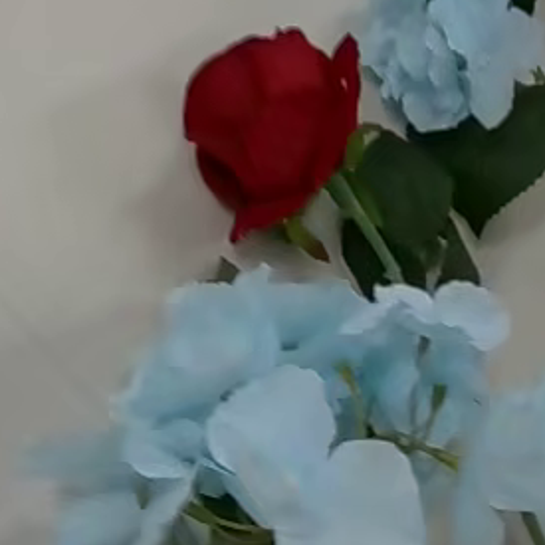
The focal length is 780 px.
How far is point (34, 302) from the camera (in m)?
0.271
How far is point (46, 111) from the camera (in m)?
0.310
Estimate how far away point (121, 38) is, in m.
0.346
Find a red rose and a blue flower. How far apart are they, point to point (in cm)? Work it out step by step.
Red rose: pixel (274, 125), depth ≈ 28.6 cm
Blue flower: pixel (322, 438), depth ≈ 20.1 cm
Gap in the image plane ≈ 9.5 cm
Depth gap = 28.6 - 20.1 = 8.5 cm
Distance = sqrt(gap in the image plane^2 + depth gap^2) = sqrt(9.5^2 + 8.5^2) = 12.7 cm
